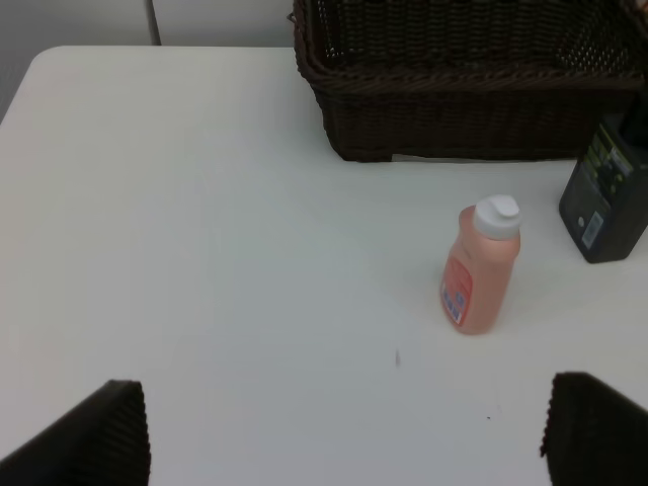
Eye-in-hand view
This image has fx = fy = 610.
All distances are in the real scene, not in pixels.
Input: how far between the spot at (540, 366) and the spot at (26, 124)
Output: 49.7 cm
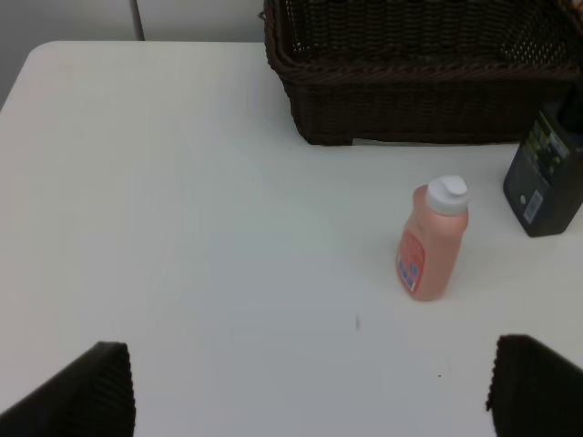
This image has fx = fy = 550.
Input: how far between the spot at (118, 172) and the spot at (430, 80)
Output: 29.7 cm
